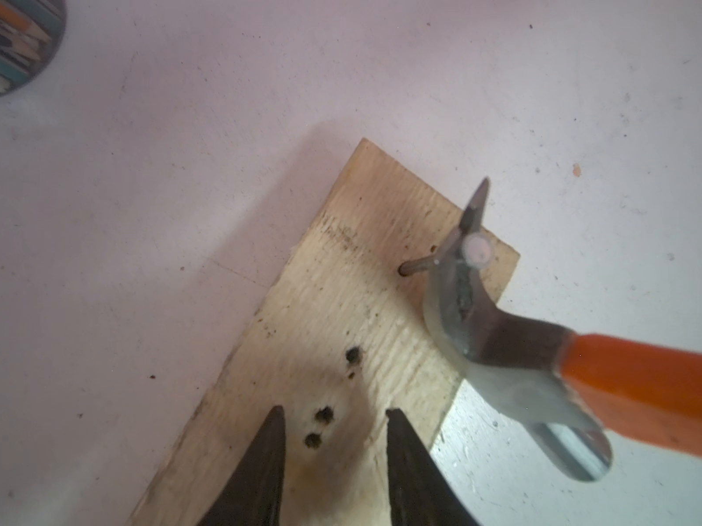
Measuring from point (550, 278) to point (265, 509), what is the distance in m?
0.170

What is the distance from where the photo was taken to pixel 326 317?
0.105 m

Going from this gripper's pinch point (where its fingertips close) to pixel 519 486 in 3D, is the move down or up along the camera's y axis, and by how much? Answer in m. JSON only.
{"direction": "down", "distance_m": 0.057}

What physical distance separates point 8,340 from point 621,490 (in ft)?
0.995

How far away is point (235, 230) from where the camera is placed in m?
0.138

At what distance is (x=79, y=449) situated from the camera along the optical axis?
0.386ft

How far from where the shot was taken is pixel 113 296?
0.411 ft

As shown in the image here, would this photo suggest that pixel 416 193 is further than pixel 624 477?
No

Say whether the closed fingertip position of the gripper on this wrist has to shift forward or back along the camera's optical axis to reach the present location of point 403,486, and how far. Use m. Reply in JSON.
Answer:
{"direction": "back", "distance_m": 0.021}

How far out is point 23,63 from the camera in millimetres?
119

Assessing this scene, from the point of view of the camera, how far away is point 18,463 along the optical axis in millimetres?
113

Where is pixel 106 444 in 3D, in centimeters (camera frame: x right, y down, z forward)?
(-10.4, 7.3, 12.0)

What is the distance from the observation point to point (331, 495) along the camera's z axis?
0.101 meters

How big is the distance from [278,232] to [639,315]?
0.681 feet

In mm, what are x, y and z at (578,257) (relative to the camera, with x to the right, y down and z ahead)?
(128, -3, 174)

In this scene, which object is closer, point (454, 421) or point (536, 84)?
point (454, 421)

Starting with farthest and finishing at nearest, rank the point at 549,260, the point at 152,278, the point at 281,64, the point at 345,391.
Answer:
the point at 549,260 > the point at 281,64 > the point at 152,278 > the point at 345,391

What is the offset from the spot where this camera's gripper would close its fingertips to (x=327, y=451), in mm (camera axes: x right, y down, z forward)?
(-3, 11, 6)

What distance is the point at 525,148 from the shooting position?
0.174 metres

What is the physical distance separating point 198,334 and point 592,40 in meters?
0.280

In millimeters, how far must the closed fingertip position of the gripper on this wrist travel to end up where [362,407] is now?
13

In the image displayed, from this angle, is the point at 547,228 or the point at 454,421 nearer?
the point at 454,421

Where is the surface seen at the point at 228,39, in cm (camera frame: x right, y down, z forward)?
(-6.3, -10.8, 14.6)

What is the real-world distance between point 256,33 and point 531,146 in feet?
0.535

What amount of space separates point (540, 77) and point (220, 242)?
0.668ft

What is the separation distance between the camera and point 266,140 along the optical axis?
145 mm

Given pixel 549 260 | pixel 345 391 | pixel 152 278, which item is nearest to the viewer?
pixel 345 391
